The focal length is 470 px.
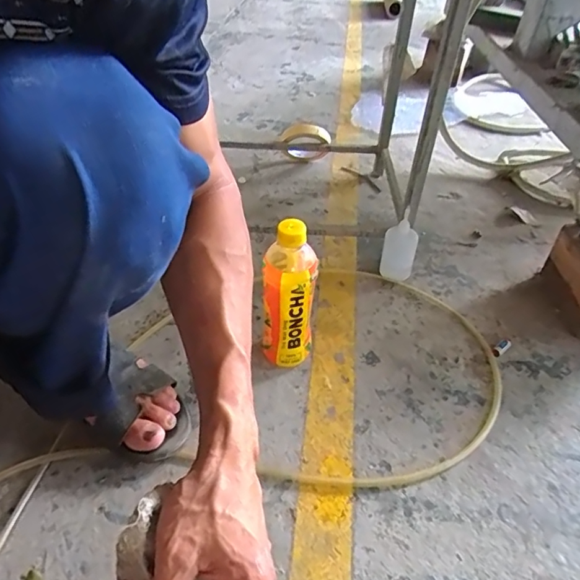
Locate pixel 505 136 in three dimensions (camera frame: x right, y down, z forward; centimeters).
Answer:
(48.8, -34.9, 106.0)

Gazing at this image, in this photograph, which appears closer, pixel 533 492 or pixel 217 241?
pixel 217 241

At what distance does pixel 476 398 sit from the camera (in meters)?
0.586

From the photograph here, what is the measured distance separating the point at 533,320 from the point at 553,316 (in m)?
0.030

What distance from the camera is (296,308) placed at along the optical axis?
0.542 meters

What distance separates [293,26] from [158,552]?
1.812 metres

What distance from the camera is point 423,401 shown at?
0.577 meters

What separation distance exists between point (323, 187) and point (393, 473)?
23.36 inches

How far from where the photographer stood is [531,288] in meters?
0.721

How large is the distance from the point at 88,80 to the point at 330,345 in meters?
0.483

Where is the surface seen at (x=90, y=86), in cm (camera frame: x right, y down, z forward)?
(-9.3, -9.5, 21.8)

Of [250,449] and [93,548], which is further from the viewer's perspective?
[93,548]

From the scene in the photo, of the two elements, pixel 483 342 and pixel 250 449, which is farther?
pixel 483 342

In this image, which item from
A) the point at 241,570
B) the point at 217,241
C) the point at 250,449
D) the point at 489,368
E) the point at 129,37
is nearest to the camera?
the point at 129,37

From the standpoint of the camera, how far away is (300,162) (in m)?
1.014

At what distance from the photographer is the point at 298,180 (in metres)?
0.951

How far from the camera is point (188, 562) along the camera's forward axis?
278mm

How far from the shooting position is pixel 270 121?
1.126 metres

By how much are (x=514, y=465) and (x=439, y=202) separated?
0.545 metres

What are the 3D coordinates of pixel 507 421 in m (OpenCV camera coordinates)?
(0.259, 0.157, 0.557)

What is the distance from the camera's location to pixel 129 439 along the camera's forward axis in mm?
498

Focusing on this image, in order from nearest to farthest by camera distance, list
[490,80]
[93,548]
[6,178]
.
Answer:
1. [6,178]
2. [93,548]
3. [490,80]
